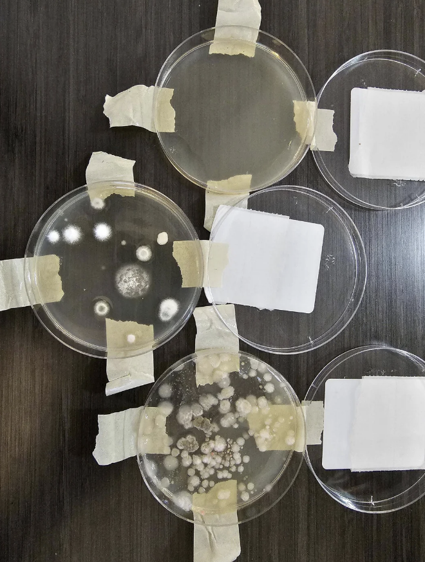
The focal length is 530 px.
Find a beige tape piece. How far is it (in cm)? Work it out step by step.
Location: (216, 341)
Edge pixels: (214, 382), (219, 305)
Apparent span = sqrt((219 - 214)**2 + (382 - 305)**2) = 77 px
Actual span ~ 4.3 cm
Distance = focal length * actual span / apparent span = 530 * 4.3 / 77 = 29.6 cm
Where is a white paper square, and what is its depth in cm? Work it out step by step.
Location: (268, 260)
Edge pixels: (214, 223), (315, 292)
Apparent span = sqrt((315 - 214)**2 + (292 - 223)**2) = 122 px
Actual span ~ 6.8 cm
Distance = focal length * actual span / apparent span = 530 * 6.8 / 122 = 29.5 cm
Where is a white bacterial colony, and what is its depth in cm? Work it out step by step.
Location: (132, 281)
Edge pixels: (117, 271), (147, 290)
Apparent span = sqrt((147 - 117)**2 + (290 - 271)**2) = 36 px
Actual span ~ 1.9 cm
Distance = focal length * actual span / apparent span = 530 * 1.9 / 36 = 28.0 cm
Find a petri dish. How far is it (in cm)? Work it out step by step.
Location: (112, 269)
Edge pixels: (107, 182), (118, 356)
Apparent span = sqrt((118 - 107)**2 + (356 - 182)**2) = 174 px
Actual span ~ 9.4 cm
Distance = focal length * actual span / apparent span = 530 * 9.4 / 174 = 28.6 cm
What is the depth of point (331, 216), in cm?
29.8
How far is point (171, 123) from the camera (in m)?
0.284
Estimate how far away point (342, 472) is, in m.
0.299
